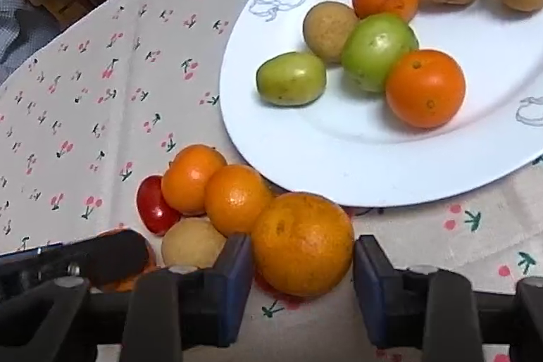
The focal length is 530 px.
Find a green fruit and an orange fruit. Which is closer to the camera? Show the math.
Green fruit: at (383, 38), depth ~ 20.7 cm
Orange fruit: at (301, 239), depth ~ 14.4 cm
Depths: 14.4 < 20.7
Closer: orange fruit
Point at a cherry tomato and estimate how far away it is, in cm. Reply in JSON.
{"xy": [152, 207], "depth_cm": 24.0}
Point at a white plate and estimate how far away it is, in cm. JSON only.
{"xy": [536, 73], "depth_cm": 18.8}
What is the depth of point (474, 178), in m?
0.17
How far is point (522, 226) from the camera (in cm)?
16.3
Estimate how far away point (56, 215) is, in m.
0.30
